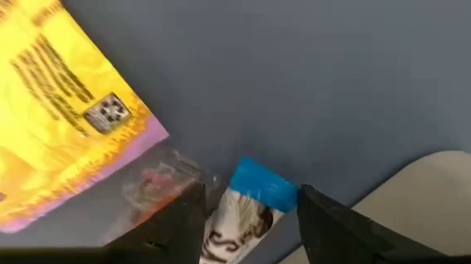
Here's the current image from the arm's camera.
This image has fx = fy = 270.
Rejecting the object shown lower in the frame, which of the yellow packet located at (47, 106) or the blue-and-white bar located at (240, 221) would be chosen?

the yellow packet

Looking at the front of a transparency of this image, is the blue-and-white bar located at (240, 221) on the left or right of the yellow packet located at (47, 106)?

right

Working up from the photo's lower edge, would the yellow packet located at (47, 106) be met sooner than the blue-and-white bar located at (240, 221)?

no

In a mirrored, selfie-style preview of this shot, which way from the yellow packet located at (47, 106) is the blue-and-white bar located at (240, 221): left or right?

left

